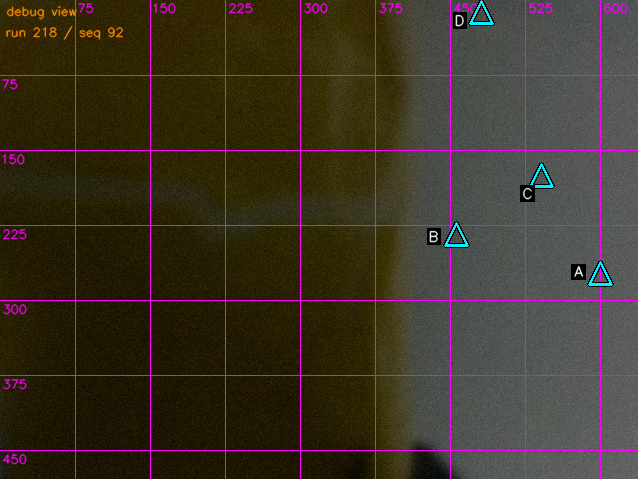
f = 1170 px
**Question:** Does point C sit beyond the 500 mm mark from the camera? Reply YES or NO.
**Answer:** NO

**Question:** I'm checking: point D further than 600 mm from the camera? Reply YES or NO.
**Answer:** NO

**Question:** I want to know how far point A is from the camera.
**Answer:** 287 mm

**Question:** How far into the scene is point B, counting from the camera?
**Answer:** 289 mm

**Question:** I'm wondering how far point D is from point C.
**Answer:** 41 mm

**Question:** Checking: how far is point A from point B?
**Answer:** 36 mm

